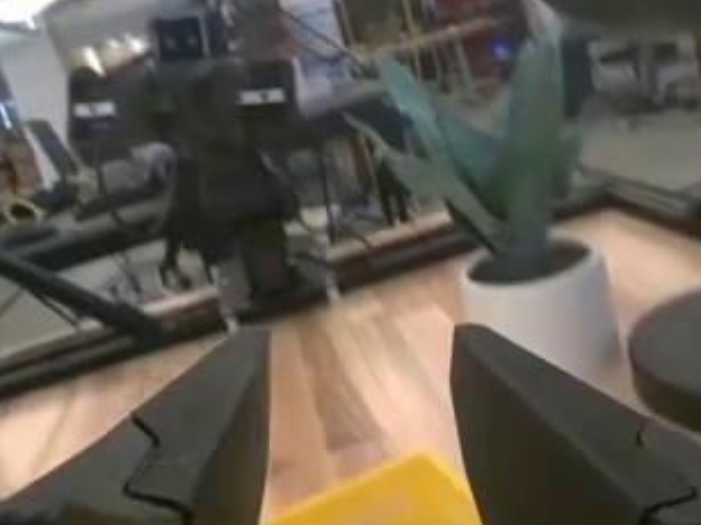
At what distance from the camera does point (450, 112) appear? 503mm
Is point (665, 240) nearer to the camera than point (530, 279), or the other way round? Point (530, 279)
Based on this photo, what's the distance between point (163, 455) and point (450, 112)? 460mm
Are the camera and point (320, 69) separated by more than 890mm? (Y/N) Y
Depth to point (163, 455), please. 66mm
